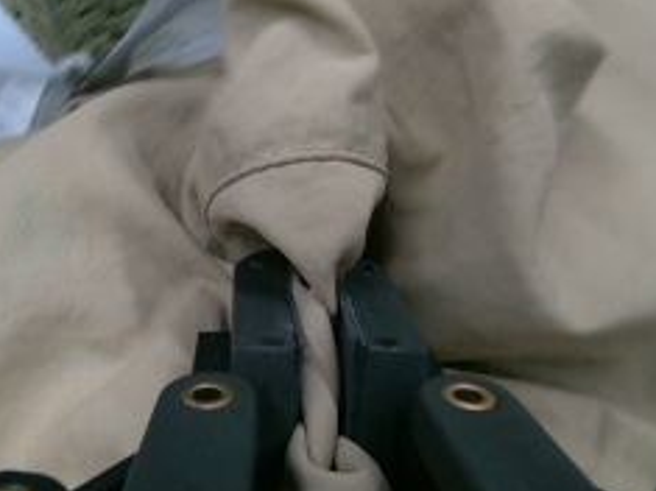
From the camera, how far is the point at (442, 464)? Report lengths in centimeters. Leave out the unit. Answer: 6.3
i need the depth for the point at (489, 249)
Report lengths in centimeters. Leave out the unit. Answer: 10.0
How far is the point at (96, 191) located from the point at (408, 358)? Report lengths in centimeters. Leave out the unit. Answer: 8.5
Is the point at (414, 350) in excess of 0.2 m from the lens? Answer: No
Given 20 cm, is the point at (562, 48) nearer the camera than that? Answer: Yes
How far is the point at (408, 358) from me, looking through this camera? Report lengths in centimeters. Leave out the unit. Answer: 7.8
